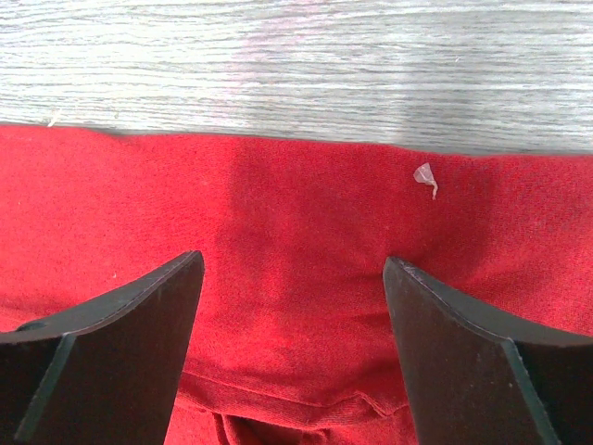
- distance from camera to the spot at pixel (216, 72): 163 millimetres
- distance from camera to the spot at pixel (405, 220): 141 millimetres
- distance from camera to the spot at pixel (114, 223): 191 millimetres
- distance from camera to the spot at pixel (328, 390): 160 millimetres
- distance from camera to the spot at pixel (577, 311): 128 millimetres
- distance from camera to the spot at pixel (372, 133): 146 millimetres
